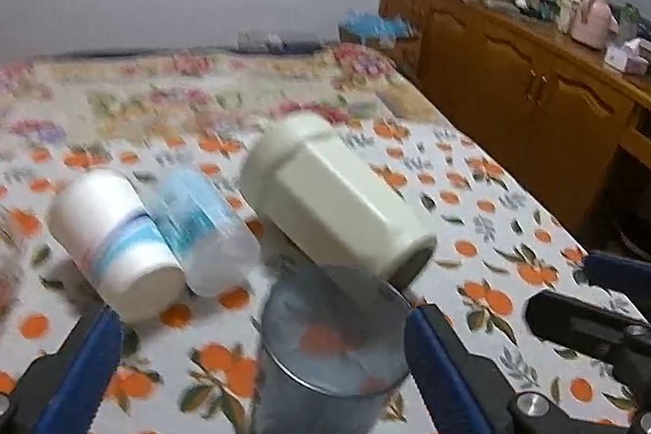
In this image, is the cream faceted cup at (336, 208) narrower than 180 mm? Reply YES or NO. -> YES
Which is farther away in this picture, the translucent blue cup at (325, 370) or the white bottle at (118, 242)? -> the white bottle
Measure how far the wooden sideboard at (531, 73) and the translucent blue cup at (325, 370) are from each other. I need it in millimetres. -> about 1648 mm
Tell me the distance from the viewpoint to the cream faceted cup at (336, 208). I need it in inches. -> about 11.6 in
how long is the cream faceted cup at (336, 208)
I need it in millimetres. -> about 146 mm
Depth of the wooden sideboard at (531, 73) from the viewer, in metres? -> about 1.428 m
